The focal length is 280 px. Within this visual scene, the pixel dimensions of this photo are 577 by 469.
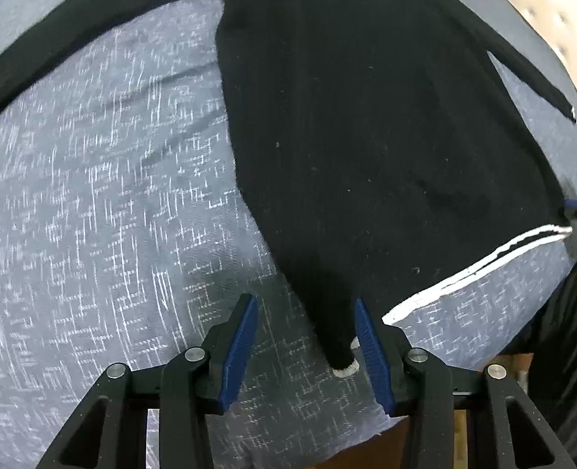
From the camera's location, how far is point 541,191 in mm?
233

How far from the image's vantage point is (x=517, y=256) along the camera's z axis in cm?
20.7

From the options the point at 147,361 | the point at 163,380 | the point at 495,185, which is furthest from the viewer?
the point at 495,185

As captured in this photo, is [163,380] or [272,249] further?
[272,249]

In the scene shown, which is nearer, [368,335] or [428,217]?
[368,335]

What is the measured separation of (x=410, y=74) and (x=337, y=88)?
99mm

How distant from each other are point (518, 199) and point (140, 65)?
38.8cm

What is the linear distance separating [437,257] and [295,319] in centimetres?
11.2

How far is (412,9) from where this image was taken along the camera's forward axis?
0.881ft

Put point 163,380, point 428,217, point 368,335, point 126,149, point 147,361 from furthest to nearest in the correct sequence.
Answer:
point 428,217 → point 126,149 → point 147,361 → point 368,335 → point 163,380

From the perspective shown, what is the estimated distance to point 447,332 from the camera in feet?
0.569

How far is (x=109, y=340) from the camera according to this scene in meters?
0.124

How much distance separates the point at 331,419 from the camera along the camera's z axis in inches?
5.55

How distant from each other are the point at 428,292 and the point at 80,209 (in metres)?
0.239

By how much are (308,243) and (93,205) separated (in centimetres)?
13.9

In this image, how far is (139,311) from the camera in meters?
0.134

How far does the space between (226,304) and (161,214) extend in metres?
0.065

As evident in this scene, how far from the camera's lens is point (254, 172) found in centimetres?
16.8

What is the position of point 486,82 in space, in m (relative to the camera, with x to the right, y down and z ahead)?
(0.270, -0.210, 0.263)

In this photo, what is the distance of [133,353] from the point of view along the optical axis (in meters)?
0.126

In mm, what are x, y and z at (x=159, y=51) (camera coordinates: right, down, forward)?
(-113, -153, 178)

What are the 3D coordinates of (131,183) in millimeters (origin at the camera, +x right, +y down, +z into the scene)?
(-100, -31, 153)

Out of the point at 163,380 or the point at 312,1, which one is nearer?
the point at 163,380
